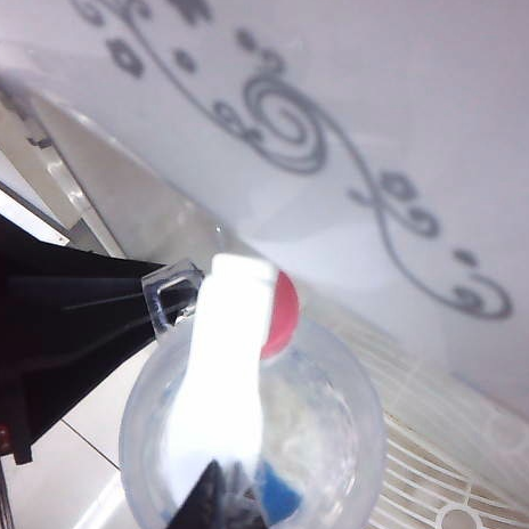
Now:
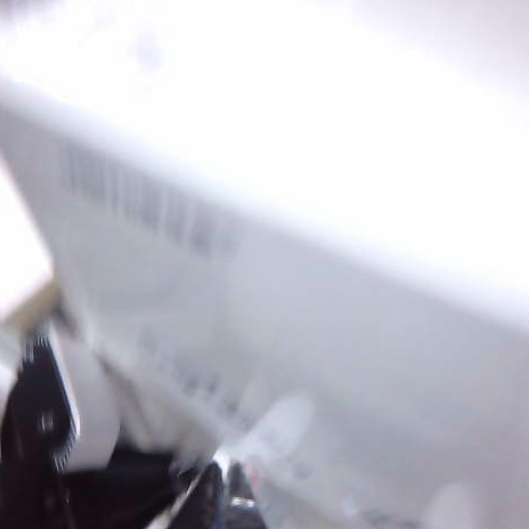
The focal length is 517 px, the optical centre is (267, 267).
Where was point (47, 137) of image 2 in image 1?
out of view
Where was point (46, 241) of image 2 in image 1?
out of view
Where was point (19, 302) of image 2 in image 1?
out of view
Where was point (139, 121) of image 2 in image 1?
out of view
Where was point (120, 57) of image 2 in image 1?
out of view
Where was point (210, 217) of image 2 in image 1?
out of view
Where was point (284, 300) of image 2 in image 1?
out of view
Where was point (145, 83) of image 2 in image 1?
out of view
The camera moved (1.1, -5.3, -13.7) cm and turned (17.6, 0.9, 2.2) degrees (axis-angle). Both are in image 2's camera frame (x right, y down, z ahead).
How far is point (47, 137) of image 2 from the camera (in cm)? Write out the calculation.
In image 1: out of view, so can't triangulate
Estimated depth: about 14.6 cm
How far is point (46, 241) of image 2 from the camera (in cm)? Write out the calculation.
In image 1: out of view, so can't triangulate
Estimated depth: about 20.5 cm
